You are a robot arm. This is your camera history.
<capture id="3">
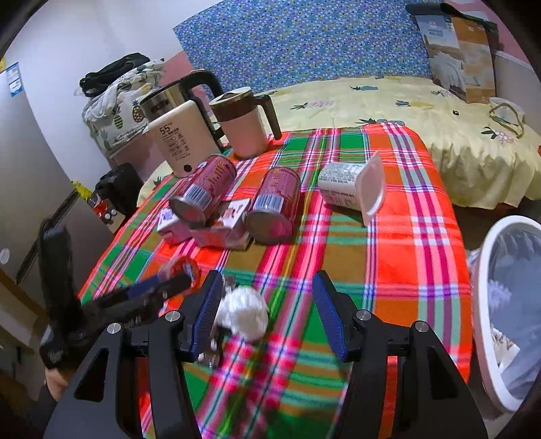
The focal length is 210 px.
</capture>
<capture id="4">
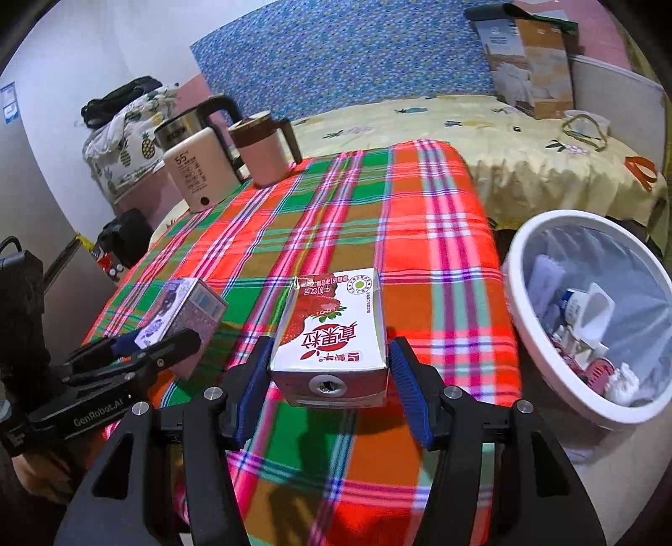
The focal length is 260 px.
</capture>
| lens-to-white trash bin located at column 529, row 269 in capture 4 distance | 21.9 cm |
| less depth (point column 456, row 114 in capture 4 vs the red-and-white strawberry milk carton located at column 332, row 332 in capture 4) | the red-and-white strawberry milk carton located at column 332, row 332 in capture 4 |
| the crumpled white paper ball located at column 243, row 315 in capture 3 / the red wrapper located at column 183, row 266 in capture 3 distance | 10.3 cm |
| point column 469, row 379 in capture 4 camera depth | 13.4 cm |
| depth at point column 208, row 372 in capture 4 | 19.6 cm |
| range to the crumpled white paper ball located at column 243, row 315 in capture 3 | 15.0 cm |
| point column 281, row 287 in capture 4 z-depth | 24.5 cm |
